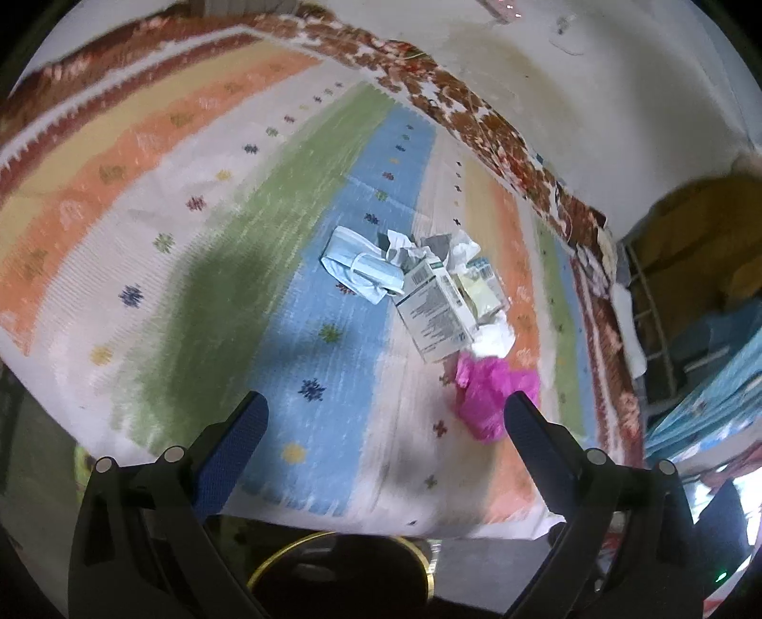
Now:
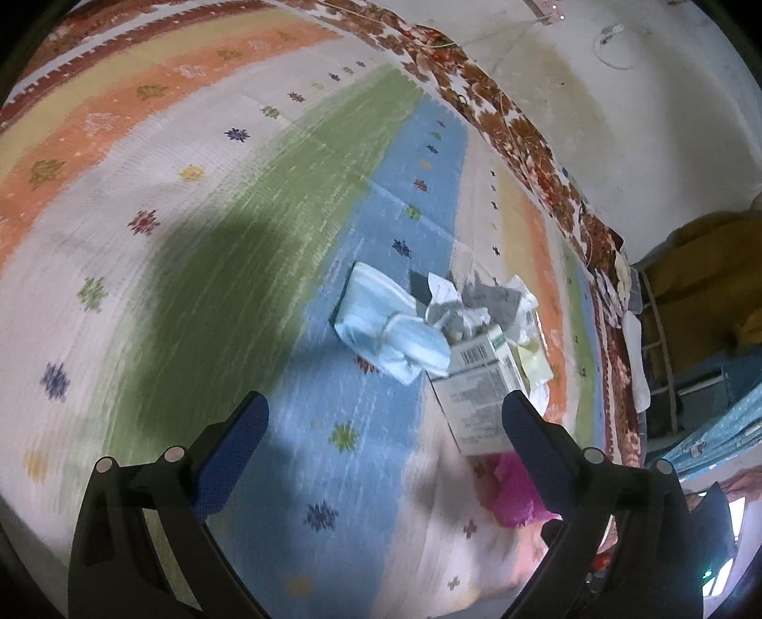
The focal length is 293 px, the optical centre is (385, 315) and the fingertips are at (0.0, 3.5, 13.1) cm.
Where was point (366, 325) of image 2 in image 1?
[342, 258]
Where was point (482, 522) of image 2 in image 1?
[451, 425]
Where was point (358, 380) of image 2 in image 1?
[339, 298]
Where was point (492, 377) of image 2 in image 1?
[434, 290]
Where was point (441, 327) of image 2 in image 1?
[399, 265]
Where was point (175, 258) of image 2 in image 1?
[219, 224]
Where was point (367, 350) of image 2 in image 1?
[345, 277]
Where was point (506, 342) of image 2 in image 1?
[444, 268]
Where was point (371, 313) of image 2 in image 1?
[345, 251]
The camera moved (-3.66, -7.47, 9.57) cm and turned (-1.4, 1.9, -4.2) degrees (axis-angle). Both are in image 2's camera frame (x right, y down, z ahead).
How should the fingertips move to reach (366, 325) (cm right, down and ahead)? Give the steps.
In image 1: (342, 258)
Lens distortion: small
With the camera's turn undone = (342, 258) rotated by (1.4, -1.9, 4.2) degrees = (336, 247)
Disparity in y = 247 − 325 = -78 px
Pixels from centre = 247 − 315 = -68 px
Depth = (focal length × move down − pixels from centre × move ahead) ÷ disparity = (293 × (-7.47) − (-68) × 9.57) ÷ (-78) = (-2188.71 − (-650.76)) ÷ (-78) = -1537.95 ÷ (-78) = 19.7 cm
Right of the camera = (x − centre x) × depth ÷ focal length = (366 − 385) × 19.7 ÷ 293 = -1.3 cm
Down from the camera = (y − centre y) × depth ÷ focal length = (325 − 315) × 19.7 ÷ 293 = 0.7 cm
Offset = (right, down, depth) − fingertips = (-1.3, 0.7, 19.7) − (0.0, 3.5, 13.1) = (-1.3, -2.8, 6.6) cm
Would closing now pinch that exact spot? no
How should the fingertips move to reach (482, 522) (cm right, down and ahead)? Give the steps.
In image 1: (451, 425)
Lens distortion: too large to triangulate
Estimated depth ≈ 21.9 cm
Right of the camera ≈ 9.3 cm
Down from the camera ≈ 19.9 cm
Offset = (right, down, depth) − fingertips = (9.3, 19.9, 21.9) − (0.0, 3.5, 13.1) = (9.3, 16.4, 8.8) cm
Would closing now pinch that exact spot? no
